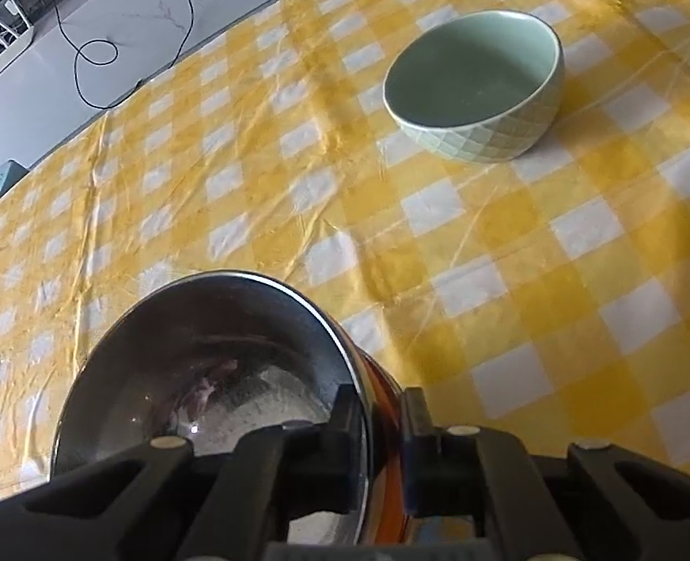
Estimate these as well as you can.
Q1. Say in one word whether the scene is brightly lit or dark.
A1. Bright

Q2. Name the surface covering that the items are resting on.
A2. A yellow and white checkered tablecloth

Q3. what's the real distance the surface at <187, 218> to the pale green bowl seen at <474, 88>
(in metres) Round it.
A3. About 0.22 m.

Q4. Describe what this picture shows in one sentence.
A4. A black gripper holds the rim of a shiny metal bowl-like container on a yellow and white checkered cloth, with a pale green textured bowl nearby.

